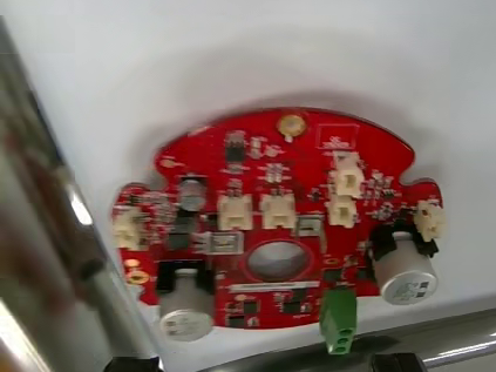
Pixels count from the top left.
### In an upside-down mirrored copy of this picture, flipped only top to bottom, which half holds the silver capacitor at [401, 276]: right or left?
right

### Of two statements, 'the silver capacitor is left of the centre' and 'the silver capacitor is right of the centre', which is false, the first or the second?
the first

